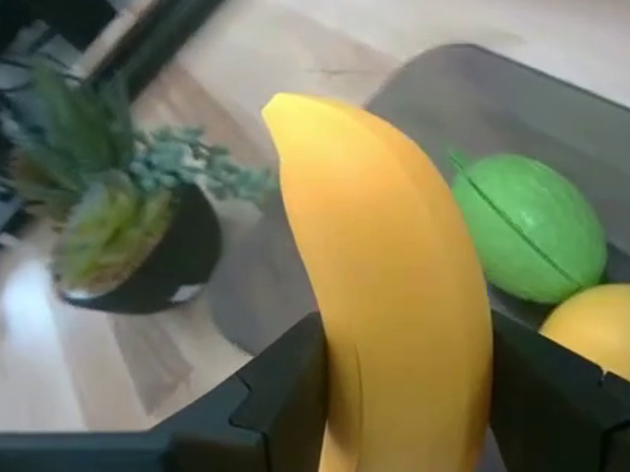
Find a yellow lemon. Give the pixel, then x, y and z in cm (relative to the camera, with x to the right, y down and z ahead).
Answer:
[624, 340], at (9.5, 3.2, 14.2)

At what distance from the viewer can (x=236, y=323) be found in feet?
0.933

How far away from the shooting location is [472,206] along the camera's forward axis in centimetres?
18.4

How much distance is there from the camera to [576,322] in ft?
0.504

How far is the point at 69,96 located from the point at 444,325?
260 millimetres

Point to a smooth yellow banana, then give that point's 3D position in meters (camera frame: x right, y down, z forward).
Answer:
[391, 332], at (0.013, 0.017, 0.083)

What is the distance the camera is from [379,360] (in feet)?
0.274

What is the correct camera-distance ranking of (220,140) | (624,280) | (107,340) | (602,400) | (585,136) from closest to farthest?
(602,400) → (624,280) → (585,136) → (107,340) → (220,140)

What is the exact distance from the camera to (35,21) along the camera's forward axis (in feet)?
2.468

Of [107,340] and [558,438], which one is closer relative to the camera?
[558,438]

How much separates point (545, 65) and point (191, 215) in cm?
20.9

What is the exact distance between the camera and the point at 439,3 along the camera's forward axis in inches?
12.31

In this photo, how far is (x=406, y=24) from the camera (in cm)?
32.1

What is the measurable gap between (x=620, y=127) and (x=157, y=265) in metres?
0.240

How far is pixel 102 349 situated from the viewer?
1.123ft

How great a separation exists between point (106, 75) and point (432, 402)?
0.511 m

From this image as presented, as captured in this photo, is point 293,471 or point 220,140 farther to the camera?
point 220,140

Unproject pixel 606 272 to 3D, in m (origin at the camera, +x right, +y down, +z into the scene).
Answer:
(0.119, 0.015, 0.189)

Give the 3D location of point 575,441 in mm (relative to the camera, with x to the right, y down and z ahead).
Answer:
(37, 29, 65)
